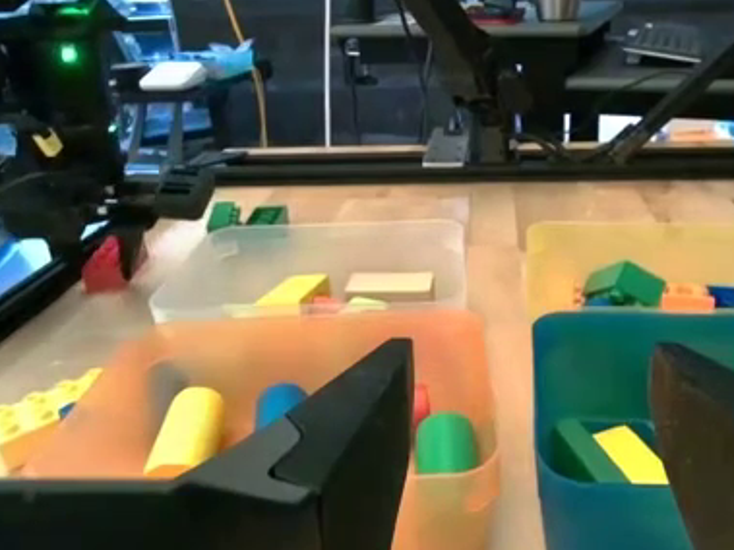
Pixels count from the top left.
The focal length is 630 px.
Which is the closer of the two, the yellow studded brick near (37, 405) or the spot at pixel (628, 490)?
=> The spot at pixel (628, 490)
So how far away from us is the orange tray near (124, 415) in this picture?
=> 33.8 centimetres
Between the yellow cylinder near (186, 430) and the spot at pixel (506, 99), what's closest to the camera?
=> The yellow cylinder near (186, 430)
